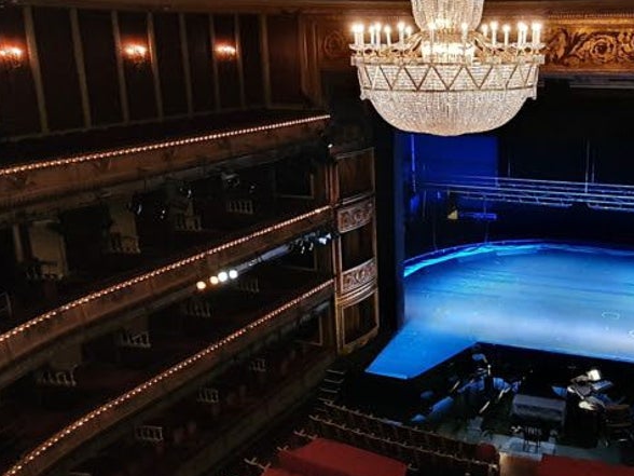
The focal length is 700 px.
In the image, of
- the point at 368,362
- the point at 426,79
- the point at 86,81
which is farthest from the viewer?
the point at 368,362

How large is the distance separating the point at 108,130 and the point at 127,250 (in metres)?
2.13

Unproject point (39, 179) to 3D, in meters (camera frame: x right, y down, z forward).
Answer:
(-3.54, -0.76, 9.98)

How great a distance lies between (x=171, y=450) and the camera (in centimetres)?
1273

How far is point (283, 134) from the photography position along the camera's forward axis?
1389 centimetres

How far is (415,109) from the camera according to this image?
6368 millimetres

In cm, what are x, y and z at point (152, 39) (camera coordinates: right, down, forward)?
(-296, -368, 1382)

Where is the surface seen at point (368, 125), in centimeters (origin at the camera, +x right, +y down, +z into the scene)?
(118, -249, 1571)

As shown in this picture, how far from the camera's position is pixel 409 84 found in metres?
6.16

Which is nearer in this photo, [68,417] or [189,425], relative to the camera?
[68,417]

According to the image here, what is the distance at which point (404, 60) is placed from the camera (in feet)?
20.3

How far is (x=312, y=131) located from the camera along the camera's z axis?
14.6 meters

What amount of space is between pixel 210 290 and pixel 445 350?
5172 millimetres

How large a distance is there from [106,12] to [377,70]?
825cm

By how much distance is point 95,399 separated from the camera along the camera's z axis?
11.3 meters

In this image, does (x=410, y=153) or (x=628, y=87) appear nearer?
(x=628, y=87)

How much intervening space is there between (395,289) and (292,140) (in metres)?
4.52

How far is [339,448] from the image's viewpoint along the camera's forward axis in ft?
38.7

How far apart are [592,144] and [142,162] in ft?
44.1

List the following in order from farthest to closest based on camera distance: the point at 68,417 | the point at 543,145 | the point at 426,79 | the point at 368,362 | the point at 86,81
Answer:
the point at 543,145 → the point at 368,362 → the point at 86,81 → the point at 68,417 → the point at 426,79

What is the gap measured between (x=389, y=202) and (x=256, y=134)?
4012mm

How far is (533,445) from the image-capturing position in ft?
42.1
